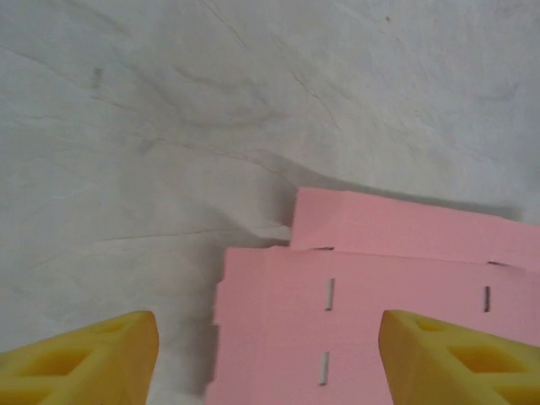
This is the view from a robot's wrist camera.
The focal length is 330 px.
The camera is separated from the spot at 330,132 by 218 mm.
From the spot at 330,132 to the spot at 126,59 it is 128 mm.
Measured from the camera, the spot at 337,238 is 214 mm away.
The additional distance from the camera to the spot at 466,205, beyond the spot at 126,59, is 88 mm.
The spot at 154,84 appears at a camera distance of 178 mm.
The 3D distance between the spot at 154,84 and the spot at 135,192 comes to 60 mm.
